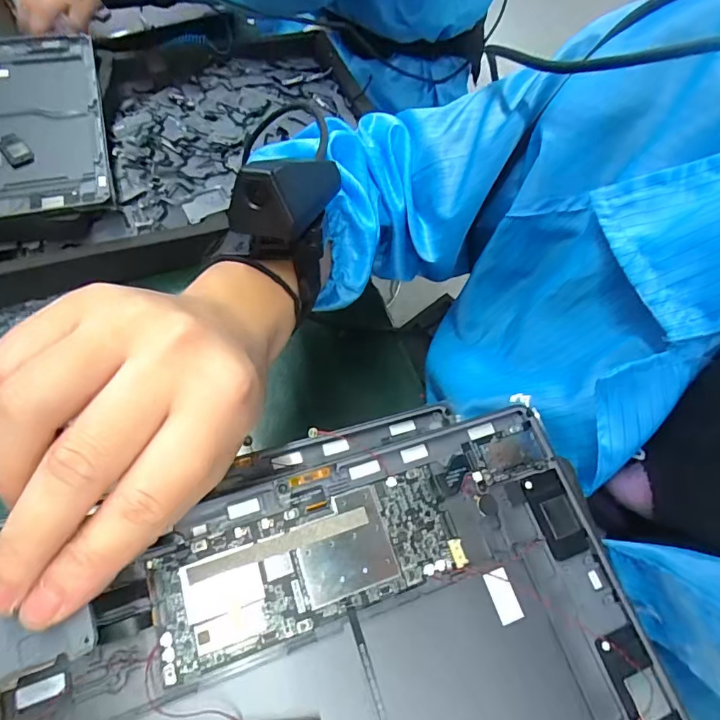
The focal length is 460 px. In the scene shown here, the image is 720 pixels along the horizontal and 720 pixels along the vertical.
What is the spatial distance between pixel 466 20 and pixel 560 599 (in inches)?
29.18

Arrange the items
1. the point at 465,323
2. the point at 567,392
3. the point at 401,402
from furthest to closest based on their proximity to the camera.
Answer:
1. the point at 401,402
2. the point at 465,323
3. the point at 567,392

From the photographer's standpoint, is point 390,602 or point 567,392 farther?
point 567,392

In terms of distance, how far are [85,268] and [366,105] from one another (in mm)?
363

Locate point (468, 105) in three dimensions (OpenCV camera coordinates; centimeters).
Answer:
(6.8, -16.0, 29.2)

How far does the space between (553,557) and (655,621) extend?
4.6cm

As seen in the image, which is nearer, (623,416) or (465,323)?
(623,416)

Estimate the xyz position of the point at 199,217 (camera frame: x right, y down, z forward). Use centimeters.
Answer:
(-15.1, -13.3, 43.1)

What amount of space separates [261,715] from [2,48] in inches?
24.48

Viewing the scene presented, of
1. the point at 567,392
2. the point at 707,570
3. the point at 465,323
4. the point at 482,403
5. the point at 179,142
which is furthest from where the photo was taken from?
the point at 179,142

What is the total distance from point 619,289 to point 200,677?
0.781 feet

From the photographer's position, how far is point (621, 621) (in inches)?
7.87

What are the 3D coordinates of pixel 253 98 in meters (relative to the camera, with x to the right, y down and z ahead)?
(-0.119, -0.291, 0.513)

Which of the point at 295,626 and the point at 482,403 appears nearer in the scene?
the point at 295,626

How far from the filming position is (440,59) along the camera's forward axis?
725 millimetres

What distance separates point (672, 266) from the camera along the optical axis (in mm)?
187

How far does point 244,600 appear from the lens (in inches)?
7.05

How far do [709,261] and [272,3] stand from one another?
0.511 meters

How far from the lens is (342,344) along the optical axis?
430mm

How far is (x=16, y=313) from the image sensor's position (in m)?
0.400

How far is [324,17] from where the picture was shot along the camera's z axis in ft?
1.898

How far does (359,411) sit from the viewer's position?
0.407 meters

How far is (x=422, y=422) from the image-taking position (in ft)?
0.804
